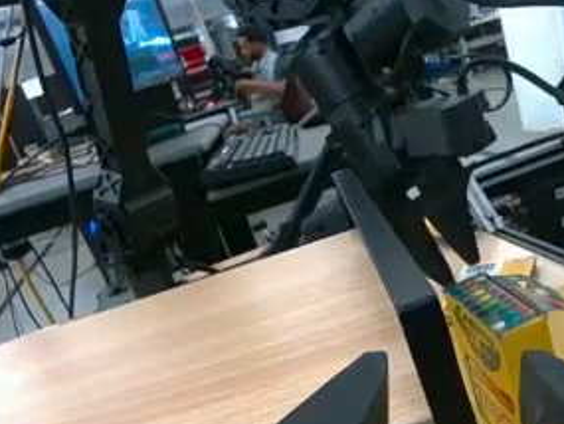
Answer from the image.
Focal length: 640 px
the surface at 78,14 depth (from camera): 63 centimeters.
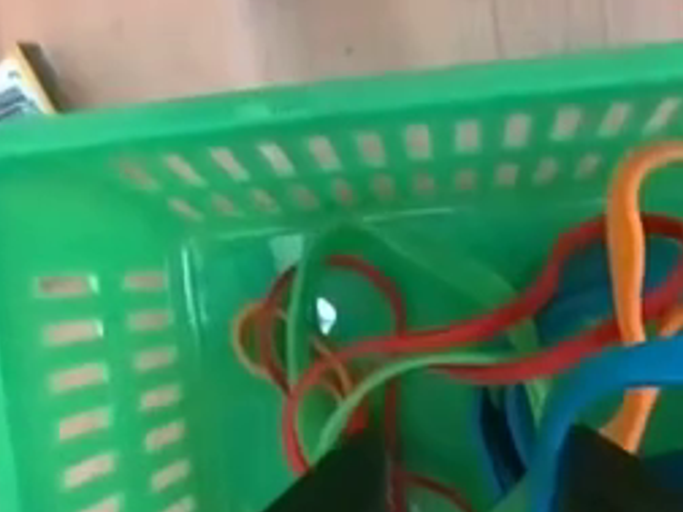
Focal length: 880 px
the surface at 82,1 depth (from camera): 18 centimeters.
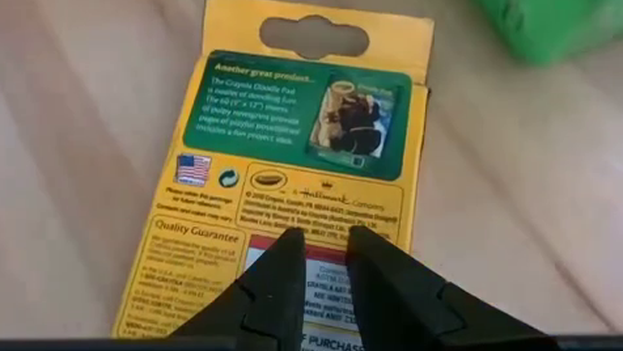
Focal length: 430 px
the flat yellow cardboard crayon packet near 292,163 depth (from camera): 12 centimeters.
